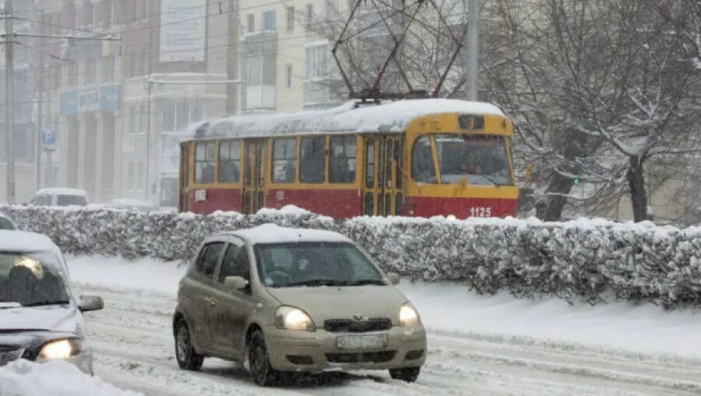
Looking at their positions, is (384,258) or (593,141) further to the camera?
(593,141)

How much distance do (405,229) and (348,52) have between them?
51.7 ft

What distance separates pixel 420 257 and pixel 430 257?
0.26 metres

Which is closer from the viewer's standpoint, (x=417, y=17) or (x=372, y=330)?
(x=372, y=330)

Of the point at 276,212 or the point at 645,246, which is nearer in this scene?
the point at 645,246

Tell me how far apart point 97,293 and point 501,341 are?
1177 cm

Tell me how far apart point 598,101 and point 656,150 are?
2.00m

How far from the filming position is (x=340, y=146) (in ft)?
98.2

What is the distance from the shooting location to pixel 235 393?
1321cm

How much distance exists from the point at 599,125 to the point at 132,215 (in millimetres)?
10312

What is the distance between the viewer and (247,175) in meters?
33.0

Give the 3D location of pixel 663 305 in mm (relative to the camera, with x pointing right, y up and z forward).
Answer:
(3823, -1317, 19454)

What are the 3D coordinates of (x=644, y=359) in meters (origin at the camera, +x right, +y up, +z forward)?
(3.11, -1.71, 16.89)

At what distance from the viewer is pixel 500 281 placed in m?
22.8

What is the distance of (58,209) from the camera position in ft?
125

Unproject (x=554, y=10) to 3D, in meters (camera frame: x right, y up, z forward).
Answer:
(4.26, 3.91, 33.28)

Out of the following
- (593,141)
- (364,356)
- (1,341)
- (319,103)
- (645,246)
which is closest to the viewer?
(1,341)

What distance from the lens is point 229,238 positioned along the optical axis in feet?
51.6

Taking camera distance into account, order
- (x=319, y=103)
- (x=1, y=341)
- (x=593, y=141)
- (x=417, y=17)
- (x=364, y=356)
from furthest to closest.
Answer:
(x=319, y=103) → (x=417, y=17) → (x=593, y=141) → (x=364, y=356) → (x=1, y=341)

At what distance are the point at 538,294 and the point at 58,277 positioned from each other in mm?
10698

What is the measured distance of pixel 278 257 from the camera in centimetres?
1488

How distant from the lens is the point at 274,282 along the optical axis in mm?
14453

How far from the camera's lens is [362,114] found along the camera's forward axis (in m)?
29.6
